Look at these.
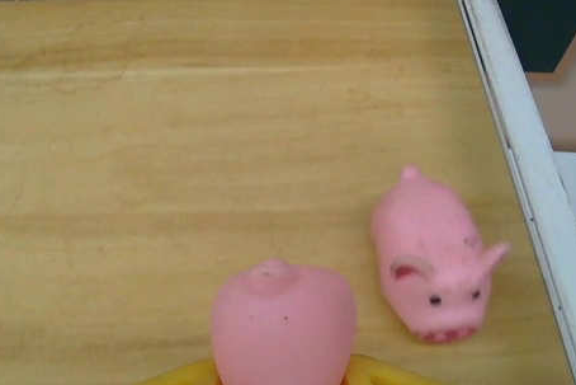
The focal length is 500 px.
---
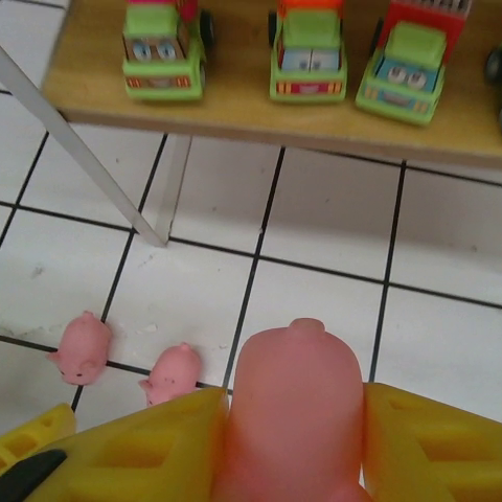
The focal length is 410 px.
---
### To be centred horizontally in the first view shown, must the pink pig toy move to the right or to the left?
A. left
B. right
A. left

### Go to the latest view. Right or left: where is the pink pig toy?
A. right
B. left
B. left

